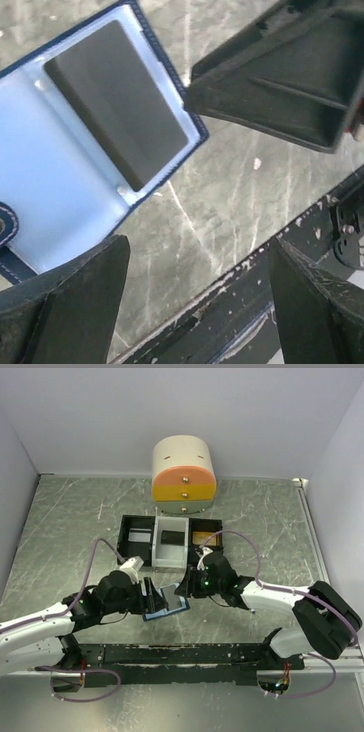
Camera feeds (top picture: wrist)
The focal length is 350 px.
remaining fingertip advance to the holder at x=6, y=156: 4 centimetres.
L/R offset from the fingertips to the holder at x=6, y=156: Left: 10 centimetres.
